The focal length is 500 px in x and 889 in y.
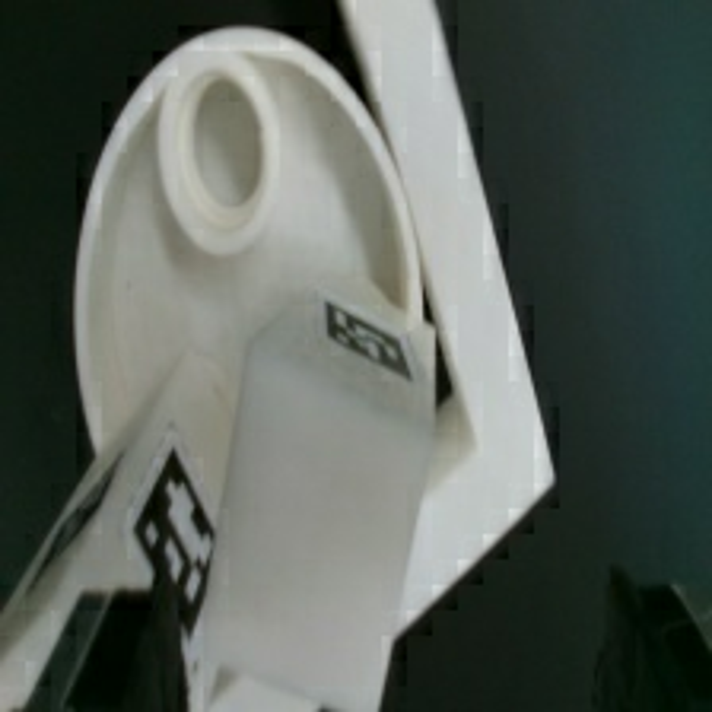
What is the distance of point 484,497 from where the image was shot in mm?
163

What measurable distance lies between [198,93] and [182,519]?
72mm

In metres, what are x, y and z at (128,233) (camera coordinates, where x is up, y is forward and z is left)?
(0.021, 0.161, 0.074)

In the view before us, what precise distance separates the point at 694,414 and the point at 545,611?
0.073 metres

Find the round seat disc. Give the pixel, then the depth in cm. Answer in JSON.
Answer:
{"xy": [192, 287], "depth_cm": 16.5}

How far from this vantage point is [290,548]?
90 mm

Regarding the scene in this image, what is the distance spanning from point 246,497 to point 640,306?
163 millimetres

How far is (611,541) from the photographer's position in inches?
8.03

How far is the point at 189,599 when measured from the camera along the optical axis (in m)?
0.118

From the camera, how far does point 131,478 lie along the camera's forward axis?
0.114 metres

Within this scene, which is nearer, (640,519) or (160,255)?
(160,255)

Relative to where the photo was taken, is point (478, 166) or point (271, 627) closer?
point (271, 627)

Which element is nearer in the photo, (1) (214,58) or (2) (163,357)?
(1) (214,58)

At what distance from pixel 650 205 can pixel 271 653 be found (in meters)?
0.164

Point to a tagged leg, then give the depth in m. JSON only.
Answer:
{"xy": [319, 478], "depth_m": 0.089}

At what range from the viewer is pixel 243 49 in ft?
0.447

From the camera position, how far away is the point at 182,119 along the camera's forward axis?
14.7 cm

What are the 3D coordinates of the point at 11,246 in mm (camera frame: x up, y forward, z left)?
(19, 166, 115)

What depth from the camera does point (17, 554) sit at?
182mm
